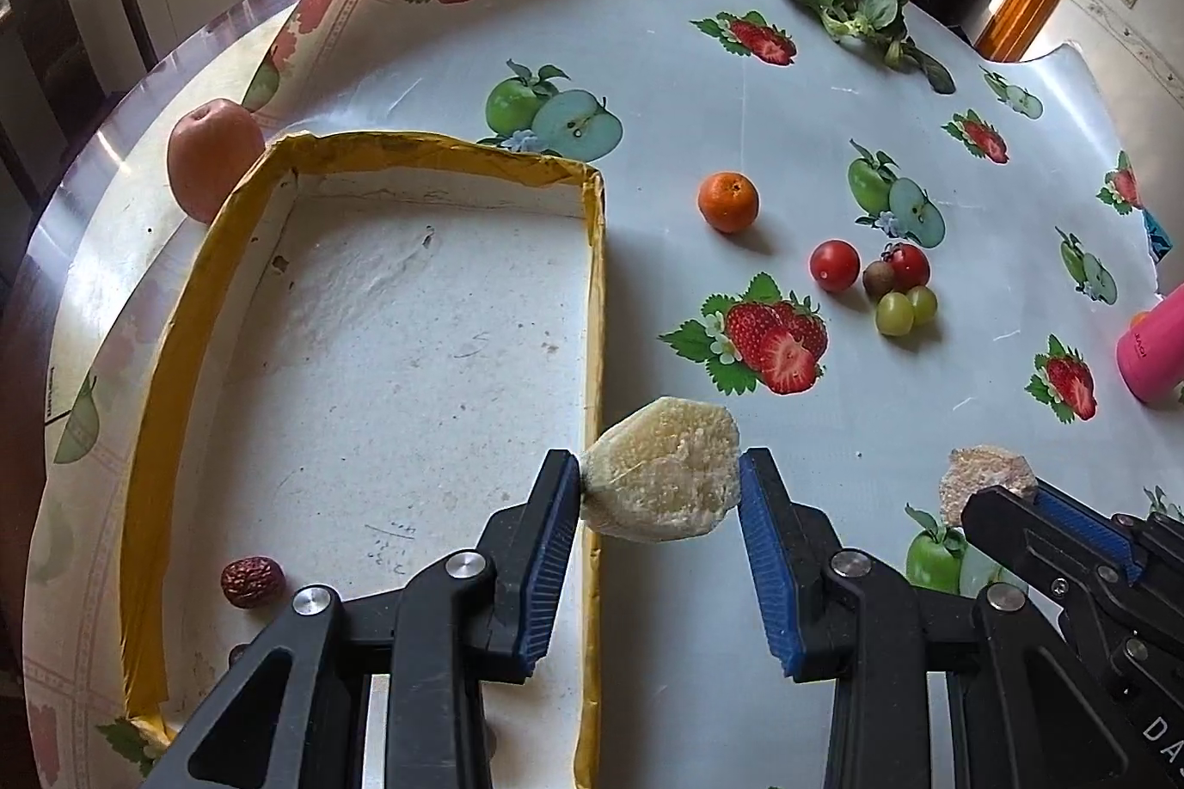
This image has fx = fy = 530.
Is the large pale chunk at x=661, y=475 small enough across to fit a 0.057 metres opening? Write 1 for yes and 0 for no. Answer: 1
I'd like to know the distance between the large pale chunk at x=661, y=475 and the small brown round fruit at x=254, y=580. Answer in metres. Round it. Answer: 0.18 metres
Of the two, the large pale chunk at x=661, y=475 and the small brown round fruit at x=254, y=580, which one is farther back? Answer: the small brown round fruit
